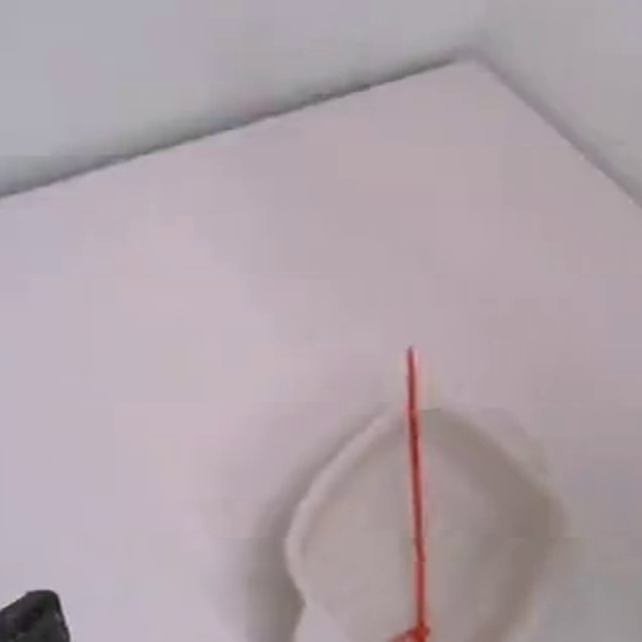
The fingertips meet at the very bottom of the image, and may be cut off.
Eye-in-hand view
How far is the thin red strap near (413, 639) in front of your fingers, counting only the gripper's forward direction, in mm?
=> around 255 mm
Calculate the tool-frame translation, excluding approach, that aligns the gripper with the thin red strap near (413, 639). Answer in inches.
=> right: 0.6 in, down: 10.7 in
